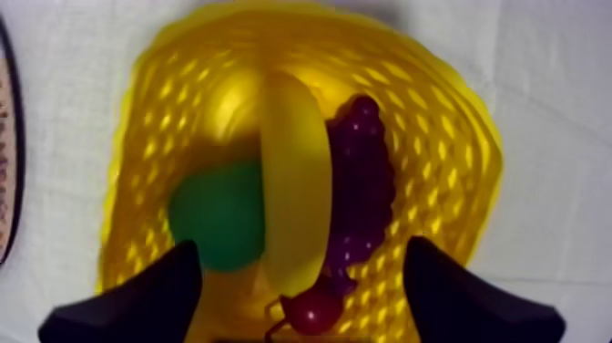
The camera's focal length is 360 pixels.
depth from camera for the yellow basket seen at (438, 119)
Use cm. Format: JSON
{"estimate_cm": 19.4}

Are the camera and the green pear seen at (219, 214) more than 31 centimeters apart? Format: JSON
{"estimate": false}

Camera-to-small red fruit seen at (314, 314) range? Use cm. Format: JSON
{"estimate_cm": 22.6}

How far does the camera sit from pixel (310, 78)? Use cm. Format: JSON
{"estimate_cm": 22.0}

